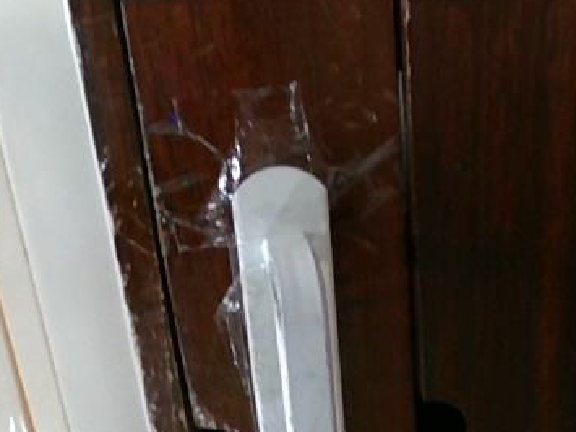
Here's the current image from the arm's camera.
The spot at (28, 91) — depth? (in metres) 0.194 m.
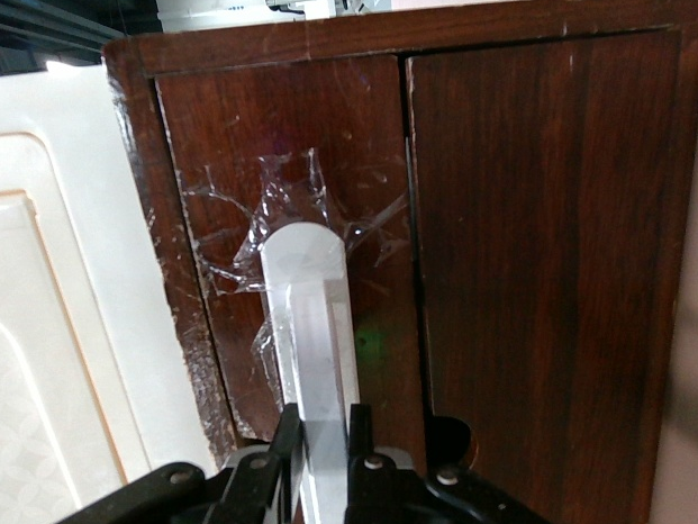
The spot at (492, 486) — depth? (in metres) 0.105 m.
